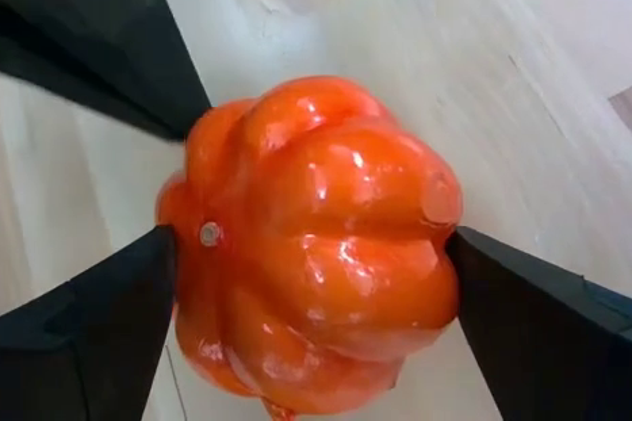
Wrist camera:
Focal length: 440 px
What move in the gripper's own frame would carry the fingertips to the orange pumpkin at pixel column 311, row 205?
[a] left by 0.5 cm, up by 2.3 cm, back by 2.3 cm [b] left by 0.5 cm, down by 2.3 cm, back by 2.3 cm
a
